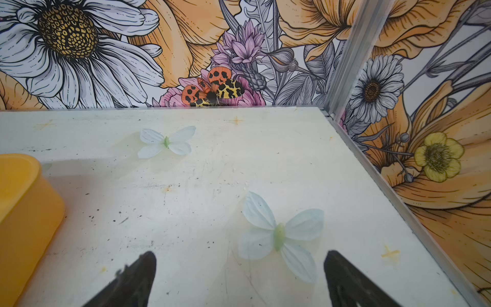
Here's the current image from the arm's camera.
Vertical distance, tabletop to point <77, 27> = 0.131 m
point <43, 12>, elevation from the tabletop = 0.151 m
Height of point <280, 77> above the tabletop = 0.046 m
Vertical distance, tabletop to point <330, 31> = 0.132 m
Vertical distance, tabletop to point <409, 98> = 0.078 m
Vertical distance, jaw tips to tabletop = 0.096 m
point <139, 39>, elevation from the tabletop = 0.115 m
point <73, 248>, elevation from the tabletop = 0.000 m
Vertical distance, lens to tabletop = 0.198 m
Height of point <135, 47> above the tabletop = 0.103 m
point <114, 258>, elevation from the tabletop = 0.000 m
